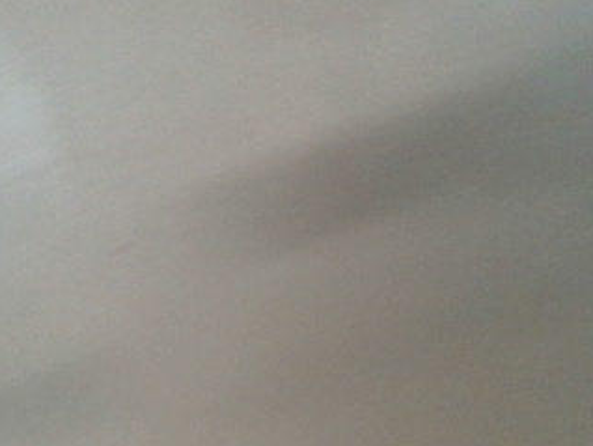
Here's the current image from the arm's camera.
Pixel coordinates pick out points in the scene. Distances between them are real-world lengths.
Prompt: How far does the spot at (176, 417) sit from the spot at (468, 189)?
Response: 17.2 centimeters

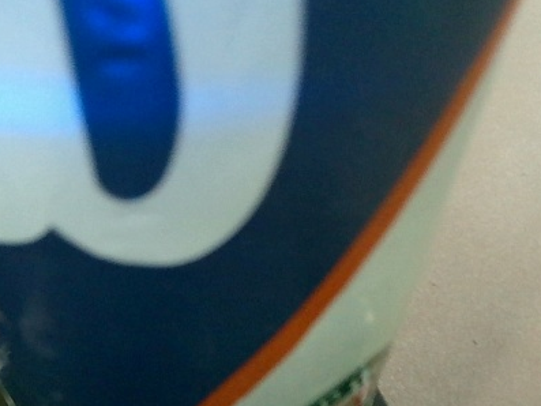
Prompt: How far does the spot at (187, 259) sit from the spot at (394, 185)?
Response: 8.4 centimeters

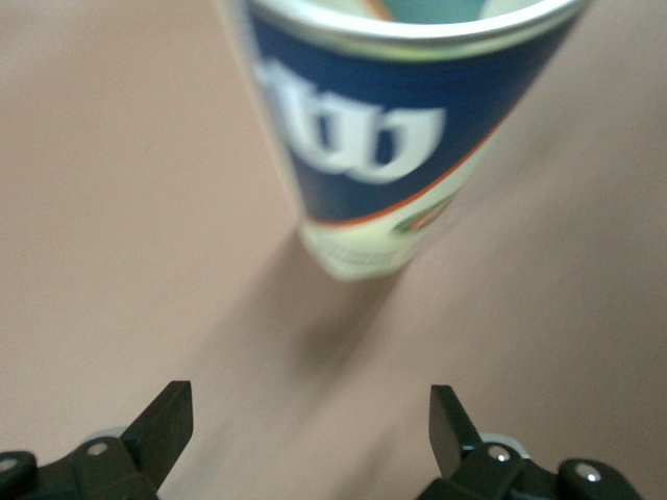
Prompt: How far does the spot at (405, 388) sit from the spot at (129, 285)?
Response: 18.1 centimeters

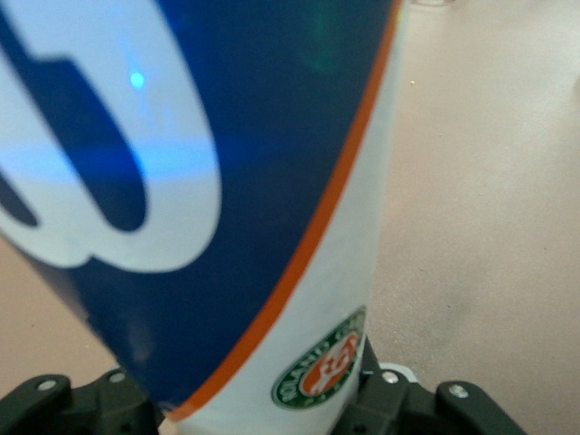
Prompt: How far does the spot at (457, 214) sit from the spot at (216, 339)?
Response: 25.7 centimeters

